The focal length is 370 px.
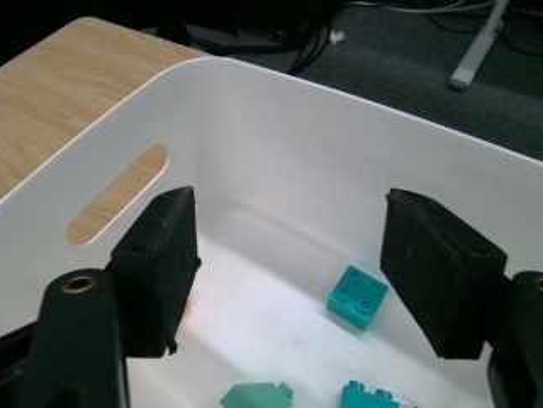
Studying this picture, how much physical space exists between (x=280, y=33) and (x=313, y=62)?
18.5 cm

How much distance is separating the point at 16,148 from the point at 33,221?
28.3 cm

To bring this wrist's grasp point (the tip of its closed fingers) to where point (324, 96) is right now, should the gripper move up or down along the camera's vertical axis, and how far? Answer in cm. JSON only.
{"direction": "up", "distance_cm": 6.4}

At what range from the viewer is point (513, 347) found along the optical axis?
69 mm

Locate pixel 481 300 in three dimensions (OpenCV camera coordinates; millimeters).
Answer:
(42, 19, 74)

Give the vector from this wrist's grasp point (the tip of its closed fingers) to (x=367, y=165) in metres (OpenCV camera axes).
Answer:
(0.050, -0.029, 0.104)

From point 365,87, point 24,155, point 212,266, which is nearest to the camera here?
point 212,266

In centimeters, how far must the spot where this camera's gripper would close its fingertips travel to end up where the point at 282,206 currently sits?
18.4

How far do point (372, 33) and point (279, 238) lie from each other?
5.525 feet

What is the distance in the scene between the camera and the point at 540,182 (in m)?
0.165

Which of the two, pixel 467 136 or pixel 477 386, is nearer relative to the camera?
pixel 467 136

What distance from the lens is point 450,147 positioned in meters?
0.179

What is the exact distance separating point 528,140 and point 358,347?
4.447 ft

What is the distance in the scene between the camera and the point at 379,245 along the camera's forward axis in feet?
0.859

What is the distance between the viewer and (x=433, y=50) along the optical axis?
1.610 m

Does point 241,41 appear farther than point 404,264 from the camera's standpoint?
Yes

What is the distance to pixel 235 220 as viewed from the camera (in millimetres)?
317

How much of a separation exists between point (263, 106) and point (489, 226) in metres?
0.143

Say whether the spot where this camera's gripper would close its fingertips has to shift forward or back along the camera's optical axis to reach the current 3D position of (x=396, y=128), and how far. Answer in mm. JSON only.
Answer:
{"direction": "forward", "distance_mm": 76}

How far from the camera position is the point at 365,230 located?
259 millimetres

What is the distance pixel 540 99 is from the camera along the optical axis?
1.403 metres

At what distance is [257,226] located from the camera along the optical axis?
1.030 feet

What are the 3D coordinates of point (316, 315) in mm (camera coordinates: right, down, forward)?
(33, 82, 274)

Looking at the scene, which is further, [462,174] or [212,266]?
[212,266]

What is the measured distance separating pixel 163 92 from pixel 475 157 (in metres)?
0.172

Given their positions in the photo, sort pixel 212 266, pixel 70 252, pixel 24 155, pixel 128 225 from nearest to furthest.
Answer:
pixel 70 252
pixel 128 225
pixel 212 266
pixel 24 155

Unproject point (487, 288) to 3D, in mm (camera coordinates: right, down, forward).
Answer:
(42, 17, 73)
